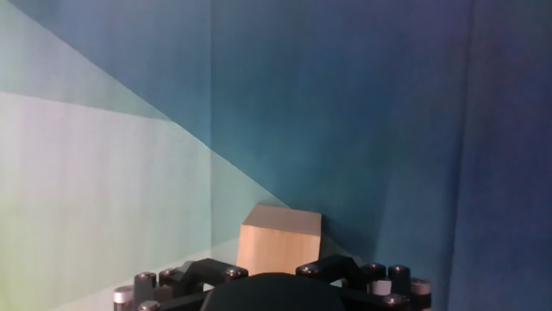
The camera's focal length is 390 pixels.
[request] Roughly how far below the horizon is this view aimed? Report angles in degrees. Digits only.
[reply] 80
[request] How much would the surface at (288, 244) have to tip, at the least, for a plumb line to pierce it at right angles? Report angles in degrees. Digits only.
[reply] 0
